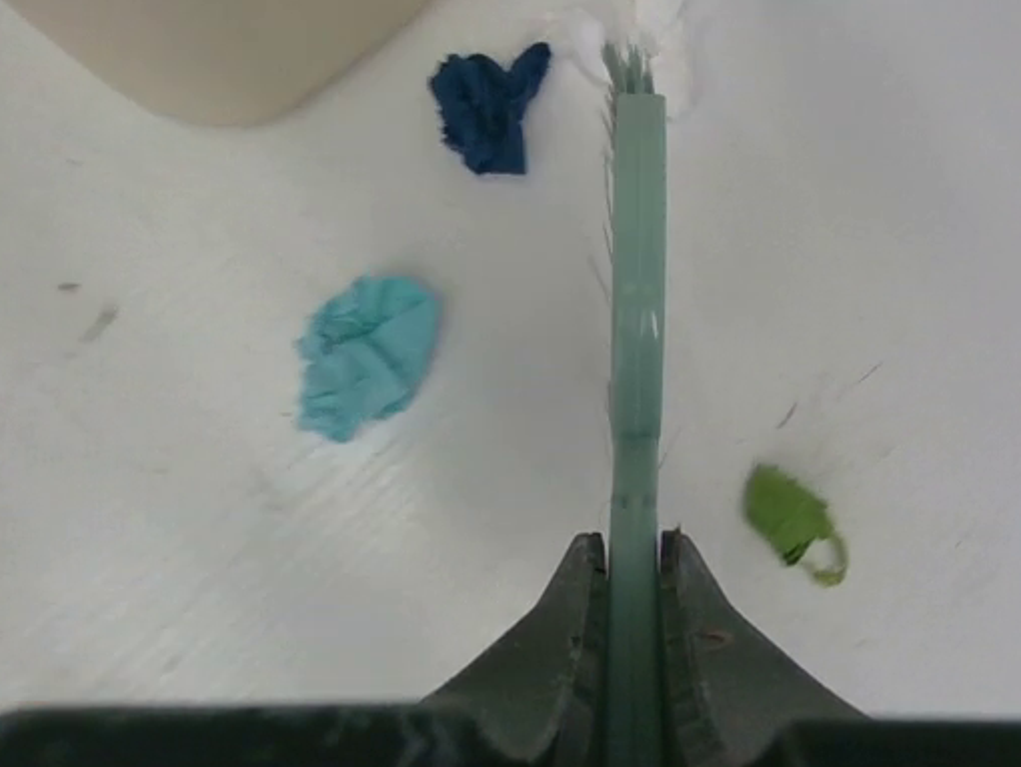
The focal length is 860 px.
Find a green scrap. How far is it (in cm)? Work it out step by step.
Location: (787, 513)
Opposite edges: (772, 550), (822, 501)
Size in pixels = √((822 − 772)² + (550 − 501)²) = 70 px
Physical size ≈ 2.9 cm
Depth = focal length × physical size / size in pixels = 860 × 2.9 / 70 = 35.6 cm
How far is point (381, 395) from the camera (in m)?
0.323
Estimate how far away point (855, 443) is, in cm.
37.0
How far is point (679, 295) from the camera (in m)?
0.353
